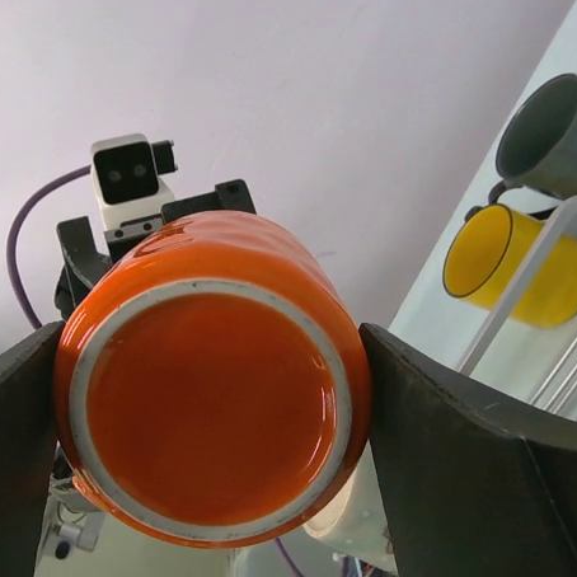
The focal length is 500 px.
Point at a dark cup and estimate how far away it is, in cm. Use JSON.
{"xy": [561, 144], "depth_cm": 36.5}
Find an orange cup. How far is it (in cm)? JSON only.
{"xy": [212, 374], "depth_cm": 12.2}
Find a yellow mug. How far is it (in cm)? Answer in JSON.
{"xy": [489, 247], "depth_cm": 42.6}
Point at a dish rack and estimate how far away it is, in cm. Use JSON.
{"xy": [563, 370], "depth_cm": 39.1}
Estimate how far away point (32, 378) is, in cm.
10.9
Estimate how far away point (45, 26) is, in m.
0.70
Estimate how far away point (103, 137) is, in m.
0.74
